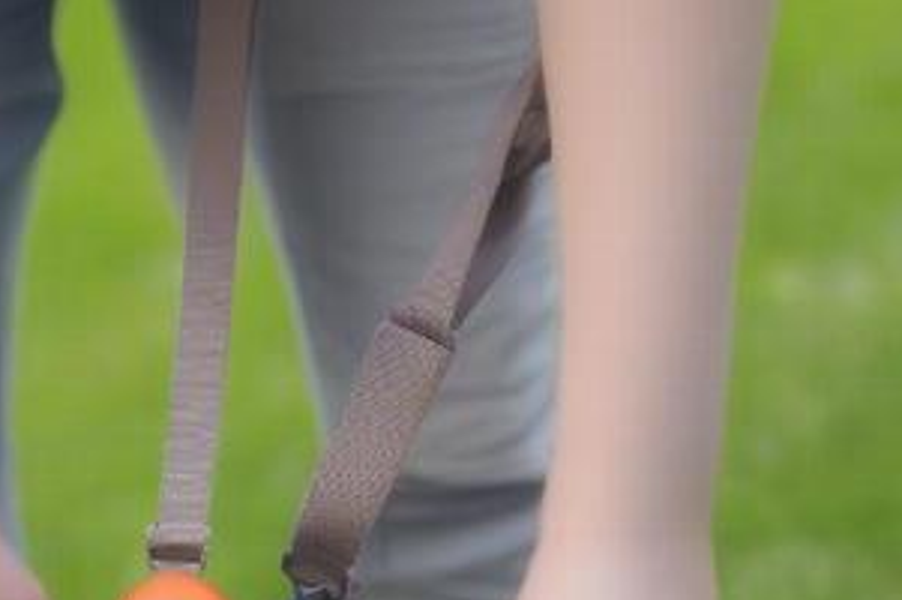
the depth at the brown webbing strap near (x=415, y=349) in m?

1.45 meters

